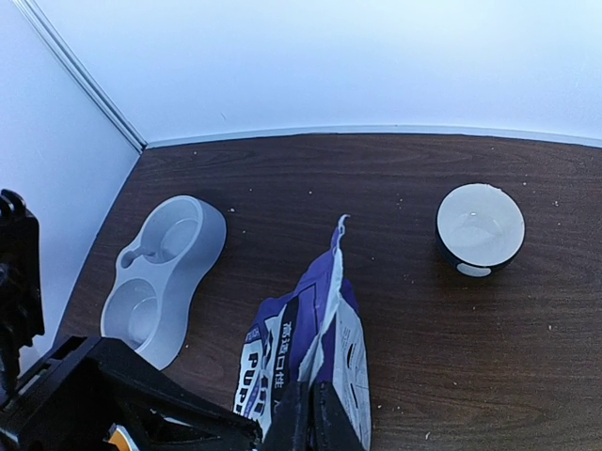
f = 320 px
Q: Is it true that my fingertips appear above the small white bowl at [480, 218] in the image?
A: No.
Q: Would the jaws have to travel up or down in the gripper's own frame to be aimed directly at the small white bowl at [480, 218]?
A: It's down.
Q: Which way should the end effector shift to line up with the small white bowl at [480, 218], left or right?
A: Right, as far as I can tell.
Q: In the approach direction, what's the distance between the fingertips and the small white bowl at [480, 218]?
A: Approx. 27.9 cm.
